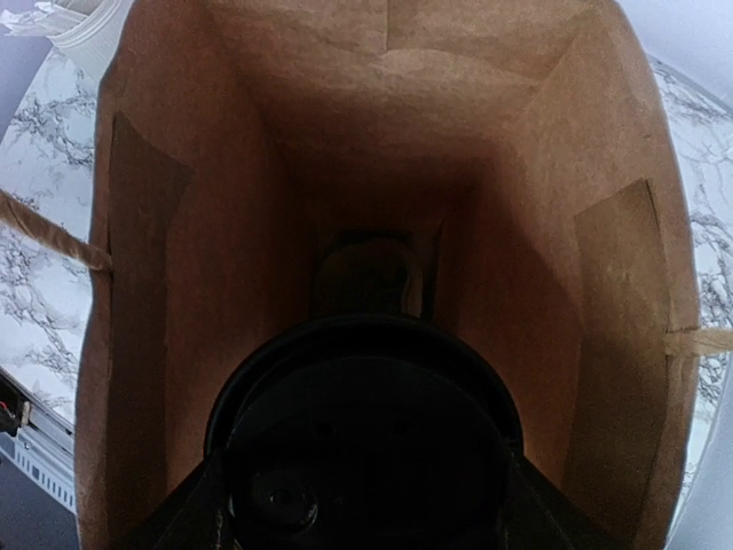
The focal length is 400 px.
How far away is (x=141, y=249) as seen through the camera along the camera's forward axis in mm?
87

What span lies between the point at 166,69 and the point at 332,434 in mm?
106

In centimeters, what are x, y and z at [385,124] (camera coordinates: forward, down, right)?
(17.0, -6.6, 1.3)

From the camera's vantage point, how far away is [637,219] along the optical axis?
0.272 feet

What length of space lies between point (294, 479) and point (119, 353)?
4.8cm

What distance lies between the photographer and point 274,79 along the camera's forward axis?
142 mm

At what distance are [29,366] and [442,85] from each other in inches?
21.90

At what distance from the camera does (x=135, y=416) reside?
81 millimetres

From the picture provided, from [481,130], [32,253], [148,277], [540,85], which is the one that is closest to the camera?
[148,277]

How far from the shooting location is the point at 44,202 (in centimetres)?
41.3

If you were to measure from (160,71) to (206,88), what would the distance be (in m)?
0.026

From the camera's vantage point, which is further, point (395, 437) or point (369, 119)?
point (369, 119)

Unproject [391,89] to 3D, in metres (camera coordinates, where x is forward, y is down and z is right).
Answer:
(0.143, -0.071, 0.013)

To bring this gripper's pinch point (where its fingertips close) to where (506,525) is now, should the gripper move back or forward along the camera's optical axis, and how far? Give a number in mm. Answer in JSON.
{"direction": "back", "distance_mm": 21}

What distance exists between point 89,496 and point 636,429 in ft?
0.449

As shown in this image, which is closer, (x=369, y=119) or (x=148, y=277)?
(x=148, y=277)

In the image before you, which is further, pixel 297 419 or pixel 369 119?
pixel 369 119

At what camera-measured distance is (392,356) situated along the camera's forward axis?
0.084 metres

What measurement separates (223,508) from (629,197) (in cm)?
12.6

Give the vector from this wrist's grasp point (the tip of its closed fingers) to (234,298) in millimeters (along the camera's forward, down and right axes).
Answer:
(55, -41, -49)

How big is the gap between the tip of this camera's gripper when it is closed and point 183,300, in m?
0.069

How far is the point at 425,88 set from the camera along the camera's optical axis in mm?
139

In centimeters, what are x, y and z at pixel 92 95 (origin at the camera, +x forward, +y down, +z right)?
(43.3, -24.8, -37.4)

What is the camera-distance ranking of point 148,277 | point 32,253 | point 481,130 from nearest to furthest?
point 148,277 → point 481,130 → point 32,253

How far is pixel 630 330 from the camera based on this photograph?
0.282 feet

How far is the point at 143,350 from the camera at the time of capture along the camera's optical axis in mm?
87

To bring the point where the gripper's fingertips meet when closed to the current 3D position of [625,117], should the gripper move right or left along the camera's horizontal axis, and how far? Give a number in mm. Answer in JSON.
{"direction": "right", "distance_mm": 69}
